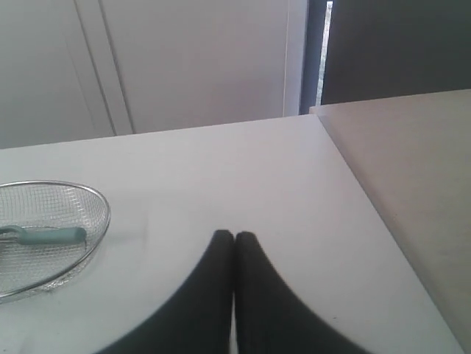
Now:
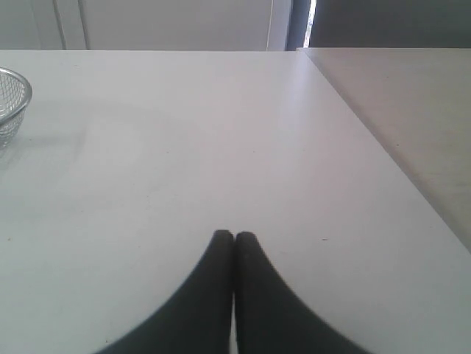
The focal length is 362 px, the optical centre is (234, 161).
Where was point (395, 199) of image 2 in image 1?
[391, 273]
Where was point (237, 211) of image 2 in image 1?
hidden
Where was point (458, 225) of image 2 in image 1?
[441, 294]
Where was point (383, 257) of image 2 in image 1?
[380, 330]
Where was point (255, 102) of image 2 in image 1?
[276, 179]
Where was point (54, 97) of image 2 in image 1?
[119, 190]
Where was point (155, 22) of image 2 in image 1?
[185, 88]
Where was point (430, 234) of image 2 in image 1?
[417, 305]
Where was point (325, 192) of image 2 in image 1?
[336, 270]
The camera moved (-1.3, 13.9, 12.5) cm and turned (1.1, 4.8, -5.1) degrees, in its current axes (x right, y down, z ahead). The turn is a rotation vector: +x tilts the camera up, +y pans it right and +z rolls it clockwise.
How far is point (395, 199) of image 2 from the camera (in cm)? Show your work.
Match in image 1: (391, 273)
Lens distortion: small
Without the rotation = (391, 273) rotated by (-1.1, -4.8, 5.1) degrees = (347, 289)
Disparity in y = 289 - 199 = 90 px
Pixels from centre = 289 - 161 = 128 px
Depth = (focal length * move down - pixels from centre * move ahead) / disparity = (362 * 13.9 - 128 * 12.5) / 90 = (5031.8 - 1600) / 90 = 3431.8 / 90 = 38.1 cm
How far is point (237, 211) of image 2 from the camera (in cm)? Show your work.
Match in image 1: hidden, so can't triangulate
Estimated depth ≈ 36.3 cm
